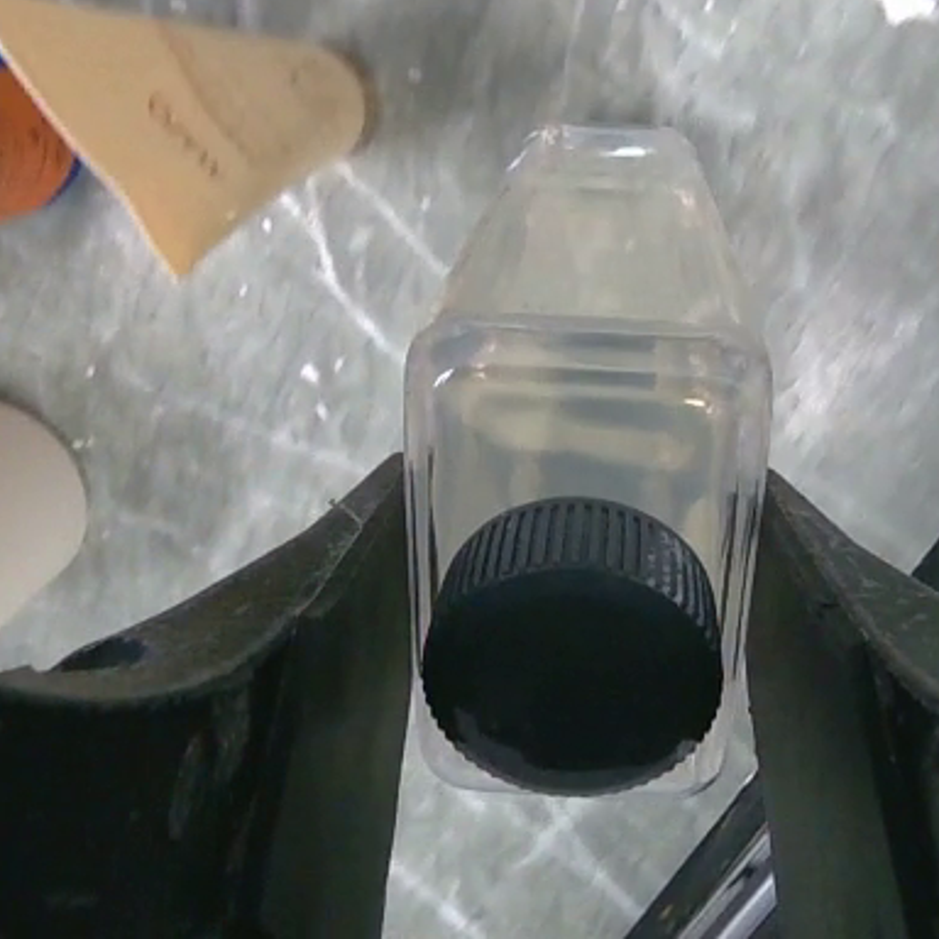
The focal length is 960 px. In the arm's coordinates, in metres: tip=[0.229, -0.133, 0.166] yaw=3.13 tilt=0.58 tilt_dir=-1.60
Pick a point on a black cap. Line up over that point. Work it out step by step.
Black cap: pixel (568, 663)
Spot straight below the gripper: (604, 479)
Gap right in the image ≈ -0.004 m
Gap up in the image ≈ -0.003 m
Image right, in the arm's axes = (cos(yaw), sin(yaw)) = (cos(3.13), sin(3.13)) = (-1.000, 0.012)
Image up, in the arm's axes = (-sin(yaw), cos(yaw)) = (-0.012, -1.000)
Move = gap right · image right + gap up · image up = -0.004 · (-1.000, 0.012) + (-0.003) · (-0.012, -1.000) = (0.004, 0.003) m
Target = tip + move = (0.229, -0.133) + (0.004, 0.003) = (0.233, -0.130) m
Length of the move = √(0.004² + 0.003²) = 0.005 m
Lined up before moving (within 0.02 m)? 0.005 < 0.02, so yes
